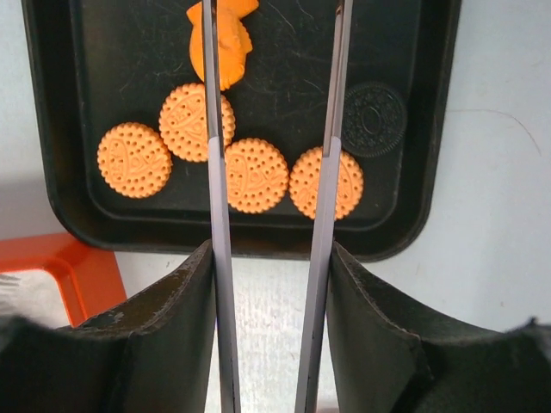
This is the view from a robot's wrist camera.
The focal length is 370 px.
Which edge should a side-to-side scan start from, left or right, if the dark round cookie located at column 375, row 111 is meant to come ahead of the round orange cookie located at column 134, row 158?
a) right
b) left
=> a) right
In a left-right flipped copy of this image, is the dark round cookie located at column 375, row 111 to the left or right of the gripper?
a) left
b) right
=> a) left
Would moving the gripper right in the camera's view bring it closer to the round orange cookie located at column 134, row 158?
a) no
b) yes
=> a) no
